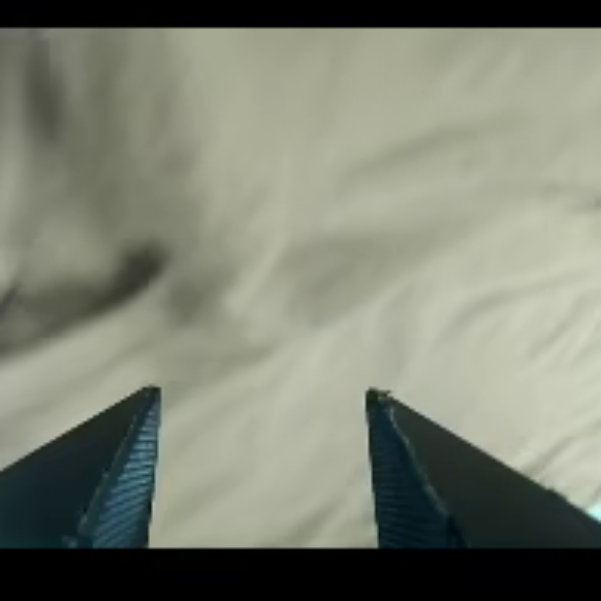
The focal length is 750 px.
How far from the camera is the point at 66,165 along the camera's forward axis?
0.585 ft

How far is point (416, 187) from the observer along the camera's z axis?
24.2 centimetres

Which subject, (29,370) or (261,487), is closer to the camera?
(29,370)

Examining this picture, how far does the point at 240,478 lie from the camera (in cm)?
28.5

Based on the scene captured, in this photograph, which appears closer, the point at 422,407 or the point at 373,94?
the point at 373,94

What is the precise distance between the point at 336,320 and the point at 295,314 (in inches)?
0.72

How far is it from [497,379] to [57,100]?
0.232 metres

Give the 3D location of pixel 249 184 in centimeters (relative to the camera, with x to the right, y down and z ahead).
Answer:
(-1.4, -3.3, 21.0)

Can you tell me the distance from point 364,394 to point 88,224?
0.461 feet

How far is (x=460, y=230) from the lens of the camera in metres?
0.265

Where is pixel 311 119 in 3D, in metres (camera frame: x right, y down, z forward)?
(0.003, -0.050, 0.207)

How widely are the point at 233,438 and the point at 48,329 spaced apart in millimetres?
90

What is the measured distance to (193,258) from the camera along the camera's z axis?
21.5 centimetres

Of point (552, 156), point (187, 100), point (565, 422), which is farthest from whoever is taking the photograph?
point (565, 422)

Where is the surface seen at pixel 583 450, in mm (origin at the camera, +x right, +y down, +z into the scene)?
(156, 83, 416)

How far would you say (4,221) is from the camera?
0.587 feet

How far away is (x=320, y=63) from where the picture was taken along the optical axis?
0.649ft

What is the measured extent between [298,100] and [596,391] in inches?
10.12

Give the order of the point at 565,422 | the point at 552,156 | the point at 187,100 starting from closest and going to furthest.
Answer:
1. the point at 187,100
2. the point at 552,156
3. the point at 565,422

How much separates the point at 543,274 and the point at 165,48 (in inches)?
7.48

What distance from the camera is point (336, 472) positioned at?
314 millimetres

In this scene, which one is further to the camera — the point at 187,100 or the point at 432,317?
the point at 432,317

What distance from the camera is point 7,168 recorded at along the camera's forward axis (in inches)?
6.74
